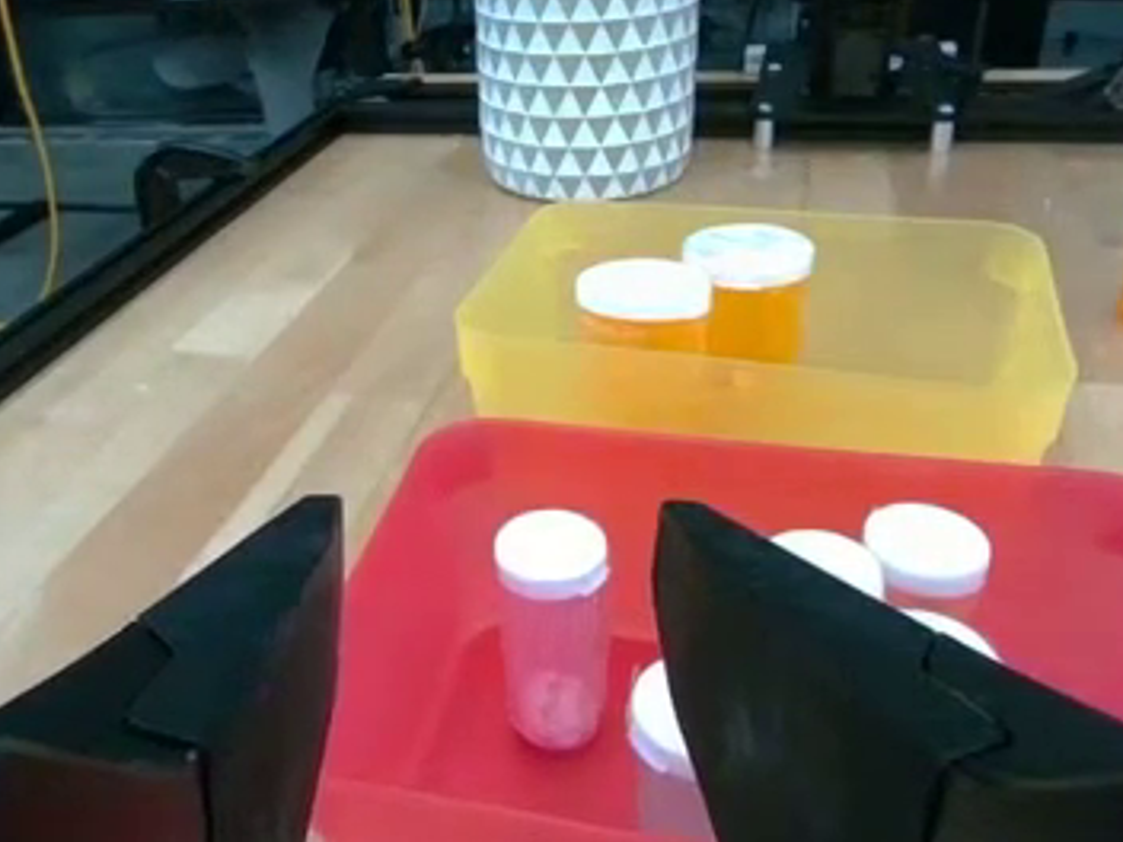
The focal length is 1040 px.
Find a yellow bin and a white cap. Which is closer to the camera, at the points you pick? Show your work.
Yellow bin: at (917, 346), depth ≈ 39.8 cm
White cap: at (547, 540), depth ≈ 24.7 cm
Compare the depths: 24.7 < 39.8
Closer: white cap
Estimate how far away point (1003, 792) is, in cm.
5.2
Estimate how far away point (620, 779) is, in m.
0.259
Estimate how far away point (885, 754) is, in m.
0.062
